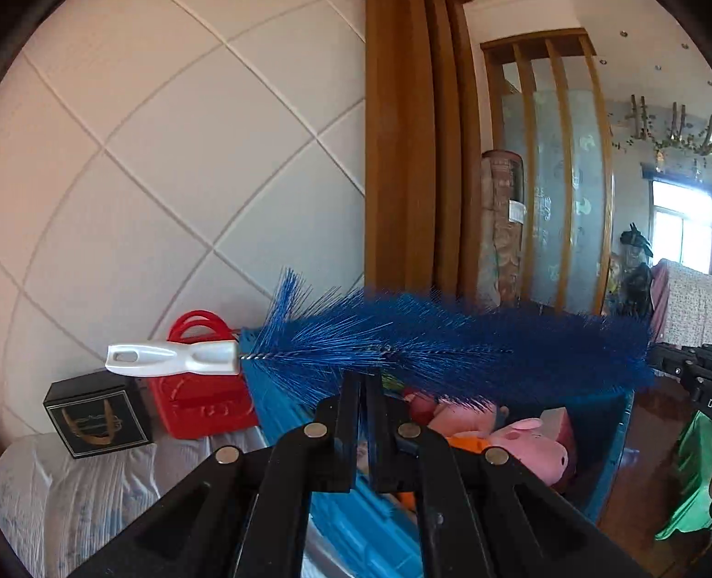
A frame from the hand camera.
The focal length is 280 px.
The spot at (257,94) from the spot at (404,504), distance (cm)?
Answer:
87.8 cm
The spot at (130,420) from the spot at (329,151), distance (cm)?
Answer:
89.9 cm
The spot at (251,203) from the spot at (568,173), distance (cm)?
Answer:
137.6 cm
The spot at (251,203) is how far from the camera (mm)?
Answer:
676 mm
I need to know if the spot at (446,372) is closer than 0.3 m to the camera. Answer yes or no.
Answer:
yes
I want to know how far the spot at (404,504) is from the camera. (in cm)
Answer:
19.0 cm
